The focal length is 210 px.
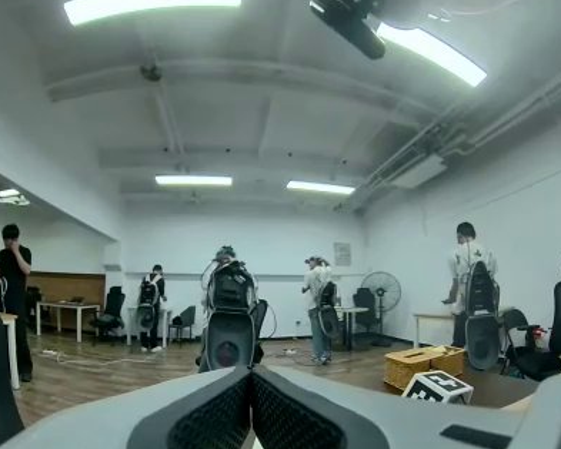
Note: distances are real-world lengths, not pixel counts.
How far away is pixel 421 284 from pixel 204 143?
4480 millimetres

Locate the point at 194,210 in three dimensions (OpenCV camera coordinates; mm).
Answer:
(-1860, -350, 4532)

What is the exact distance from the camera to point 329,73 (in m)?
2.319

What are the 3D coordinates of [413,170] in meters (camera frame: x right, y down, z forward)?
(2.123, -0.905, 3.308)

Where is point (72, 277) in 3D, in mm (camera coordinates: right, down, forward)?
(-4583, 1019, 3375)

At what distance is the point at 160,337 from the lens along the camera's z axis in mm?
3495

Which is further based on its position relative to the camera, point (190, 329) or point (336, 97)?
point (190, 329)

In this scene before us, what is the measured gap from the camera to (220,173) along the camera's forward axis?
12.724 ft

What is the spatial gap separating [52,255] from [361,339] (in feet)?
23.871

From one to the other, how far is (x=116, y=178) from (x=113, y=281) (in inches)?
86.78

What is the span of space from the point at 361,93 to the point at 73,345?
605.1 centimetres

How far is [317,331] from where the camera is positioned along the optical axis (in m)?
3.031

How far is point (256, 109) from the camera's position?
290.5 cm

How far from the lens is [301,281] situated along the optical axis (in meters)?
4.793

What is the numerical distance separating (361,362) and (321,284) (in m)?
1.344

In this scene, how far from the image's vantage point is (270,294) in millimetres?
4523

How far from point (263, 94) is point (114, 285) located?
14.718 ft

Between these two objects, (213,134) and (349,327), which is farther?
(349,327)

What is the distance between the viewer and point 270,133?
336.0 centimetres

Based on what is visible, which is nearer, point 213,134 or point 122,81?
point 122,81

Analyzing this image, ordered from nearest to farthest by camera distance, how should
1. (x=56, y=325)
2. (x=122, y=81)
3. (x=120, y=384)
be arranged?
(x=120, y=384) < (x=122, y=81) < (x=56, y=325)

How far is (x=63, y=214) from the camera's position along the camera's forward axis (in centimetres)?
226.2

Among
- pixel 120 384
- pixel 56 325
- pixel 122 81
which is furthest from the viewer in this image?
pixel 56 325
